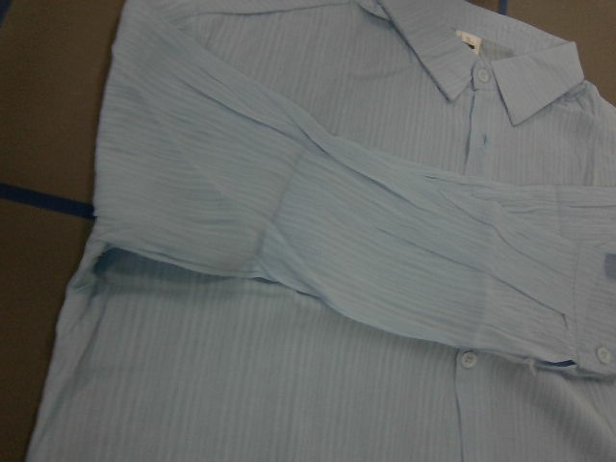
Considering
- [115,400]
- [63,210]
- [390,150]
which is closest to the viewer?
[115,400]

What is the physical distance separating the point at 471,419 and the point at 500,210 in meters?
0.17

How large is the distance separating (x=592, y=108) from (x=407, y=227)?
0.793ft

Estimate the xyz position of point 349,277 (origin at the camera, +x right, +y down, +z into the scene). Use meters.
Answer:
(0.030, 0.031, 0.319)

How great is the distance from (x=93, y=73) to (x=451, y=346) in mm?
320

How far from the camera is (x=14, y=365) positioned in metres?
0.25

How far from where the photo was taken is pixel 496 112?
0.40 m

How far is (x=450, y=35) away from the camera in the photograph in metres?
0.41

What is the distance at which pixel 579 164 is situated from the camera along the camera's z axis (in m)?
0.41

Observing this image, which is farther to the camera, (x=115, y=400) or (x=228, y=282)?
(x=228, y=282)

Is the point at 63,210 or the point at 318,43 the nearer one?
the point at 63,210

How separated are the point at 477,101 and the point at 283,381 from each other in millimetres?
290

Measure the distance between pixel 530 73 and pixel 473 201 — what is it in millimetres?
155

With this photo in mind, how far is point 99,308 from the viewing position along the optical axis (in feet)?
0.89

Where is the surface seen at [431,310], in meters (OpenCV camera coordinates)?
(0.090, 0.056, 0.328)

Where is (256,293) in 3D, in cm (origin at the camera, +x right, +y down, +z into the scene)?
(-3.5, 4.0, 29.9)

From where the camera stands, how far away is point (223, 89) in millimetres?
335

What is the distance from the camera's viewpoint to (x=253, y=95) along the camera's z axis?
0.34 metres

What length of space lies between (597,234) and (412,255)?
18.2 cm

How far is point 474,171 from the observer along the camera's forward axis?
1.227 ft

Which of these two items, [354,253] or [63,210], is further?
[354,253]

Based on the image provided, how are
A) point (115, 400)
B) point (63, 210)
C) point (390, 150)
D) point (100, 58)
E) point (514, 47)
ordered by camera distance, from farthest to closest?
point (514, 47)
point (390, 150)
point (100, 58)
point (63, 210)
point (115, 400)

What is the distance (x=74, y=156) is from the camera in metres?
0.29
